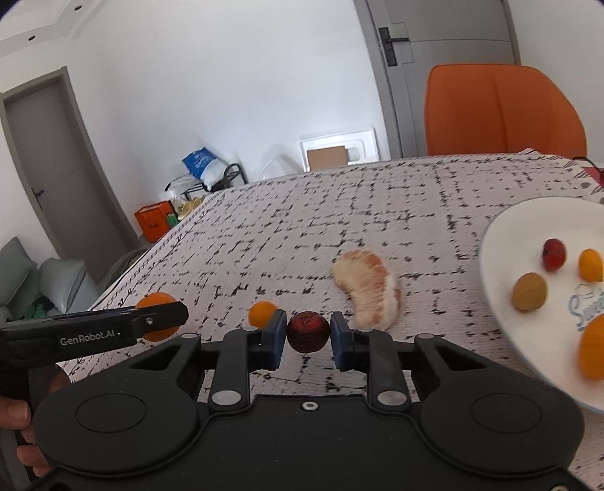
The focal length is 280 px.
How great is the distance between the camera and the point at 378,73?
4.254ft

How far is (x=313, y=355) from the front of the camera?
0.18m

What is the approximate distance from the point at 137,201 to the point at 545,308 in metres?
2.92

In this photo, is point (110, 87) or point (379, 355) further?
point (110, 87)

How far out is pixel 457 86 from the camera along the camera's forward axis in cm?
51.7

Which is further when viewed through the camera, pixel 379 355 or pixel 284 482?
pixel 379 355

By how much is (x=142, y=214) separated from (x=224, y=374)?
2.66m

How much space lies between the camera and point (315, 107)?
5.015 feet

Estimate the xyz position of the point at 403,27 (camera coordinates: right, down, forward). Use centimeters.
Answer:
(49.9, -119.3, 108.7)

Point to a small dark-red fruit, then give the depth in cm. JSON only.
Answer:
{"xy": [308, 331], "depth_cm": 12.0}

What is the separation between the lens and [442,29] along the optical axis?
1.03 metres

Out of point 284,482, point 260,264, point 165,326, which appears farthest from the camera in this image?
point 260,264

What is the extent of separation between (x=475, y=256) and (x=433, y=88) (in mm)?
511

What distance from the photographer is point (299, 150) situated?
172.8 cm

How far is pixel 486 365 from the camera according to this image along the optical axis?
64 mm

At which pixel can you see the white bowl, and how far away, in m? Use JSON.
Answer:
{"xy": [502, 242], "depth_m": 0.170}

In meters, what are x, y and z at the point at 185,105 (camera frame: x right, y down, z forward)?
(-0.895, -1.047, 1.693)

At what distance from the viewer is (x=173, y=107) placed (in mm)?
1724

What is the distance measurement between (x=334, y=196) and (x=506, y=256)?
0.806 ft
